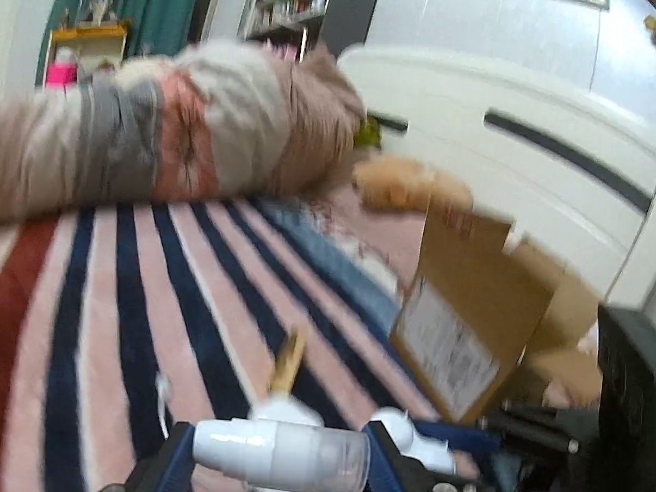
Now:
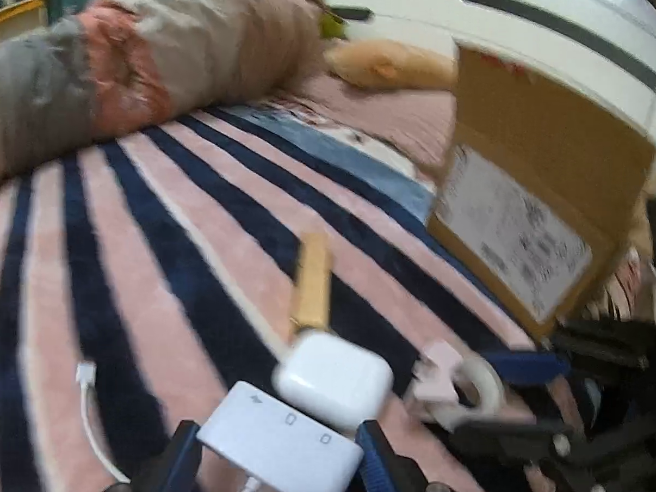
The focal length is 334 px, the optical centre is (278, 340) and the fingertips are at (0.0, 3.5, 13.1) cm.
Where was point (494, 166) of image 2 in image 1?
[441, 296]
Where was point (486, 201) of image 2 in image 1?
[431, 322]
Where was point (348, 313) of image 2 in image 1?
[307, 388]
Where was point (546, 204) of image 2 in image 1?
[472, 329]
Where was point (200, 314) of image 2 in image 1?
[208, 369]
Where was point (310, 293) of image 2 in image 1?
[284, 369]
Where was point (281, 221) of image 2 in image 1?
[278, 314]
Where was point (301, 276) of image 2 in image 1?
[281, 357]
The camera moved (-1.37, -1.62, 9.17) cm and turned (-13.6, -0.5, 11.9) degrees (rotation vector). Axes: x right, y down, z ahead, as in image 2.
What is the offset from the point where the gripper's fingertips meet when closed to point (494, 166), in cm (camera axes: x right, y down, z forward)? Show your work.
Same point in image 1: (441, 296)
Lens distortion: too large to triangulate
Depth by eye ~ 17.1 cm
Right of the camera ~ 14.9 cm
Down from the camera ~ -12.0 cm
From the fingertips = (right, down, depth) - fingertips = (14.9, -12.0, 17.1) - (0.0, 3.5, 13.1) = (14.9, -15.5, 4.0) cm
Between the fingers? no
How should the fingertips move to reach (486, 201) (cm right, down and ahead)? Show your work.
Same point in image 1: (431, 322)
Lens distortion: too large to triangulate
Depth by eye ~ 19.4 cm
Right of the camera ~ 15.1 cm
Down from the camera ~ -10.2 cm
From the fingertips = (right, down, depth) - fingertips = (15.1, -10.2, 19.4) - (0.0, 3.5, 13.1) = (15.1, -13.7, 6.3) cm
Between the fingers? no
